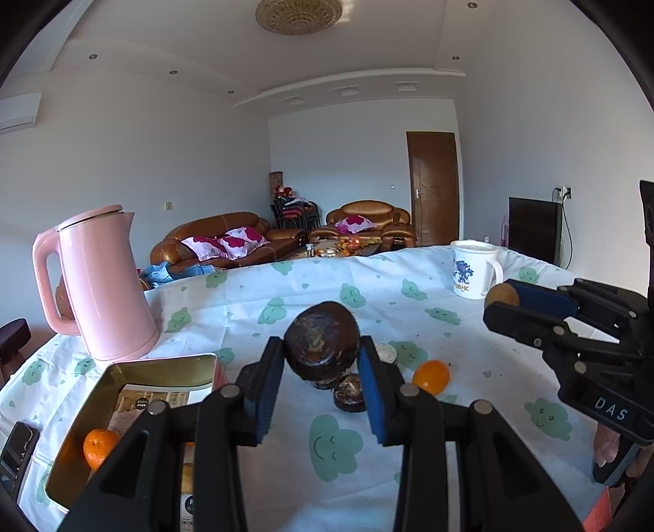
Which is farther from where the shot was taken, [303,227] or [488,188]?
[303,227]

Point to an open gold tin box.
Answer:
(102, 385)

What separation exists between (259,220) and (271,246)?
2.860 feet

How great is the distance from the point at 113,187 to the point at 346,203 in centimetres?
364.6

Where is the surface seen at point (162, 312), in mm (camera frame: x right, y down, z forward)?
(-297, 61, 403)

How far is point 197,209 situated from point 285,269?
300.5 centimetres

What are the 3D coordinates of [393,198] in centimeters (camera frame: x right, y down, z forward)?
(128.2, -141.0, 406.1)

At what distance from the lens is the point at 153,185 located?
2.216 meters

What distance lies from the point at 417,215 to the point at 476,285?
13.426 feet

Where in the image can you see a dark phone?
(16, 454)

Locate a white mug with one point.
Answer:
[474,268]

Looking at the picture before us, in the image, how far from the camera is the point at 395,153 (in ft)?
12.503

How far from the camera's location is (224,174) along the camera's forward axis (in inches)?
131.17

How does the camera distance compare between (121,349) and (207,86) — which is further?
(207,86)

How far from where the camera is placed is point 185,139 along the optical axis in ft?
8.298

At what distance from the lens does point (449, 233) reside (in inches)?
156.91

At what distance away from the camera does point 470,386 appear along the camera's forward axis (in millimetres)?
210

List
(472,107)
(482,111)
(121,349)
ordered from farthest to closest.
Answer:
(472,107) > (482,111) > (121,349)

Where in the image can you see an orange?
(100,446)

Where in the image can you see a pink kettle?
(98, 282)

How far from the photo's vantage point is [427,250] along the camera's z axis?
0.525 meters

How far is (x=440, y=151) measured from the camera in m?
3.573
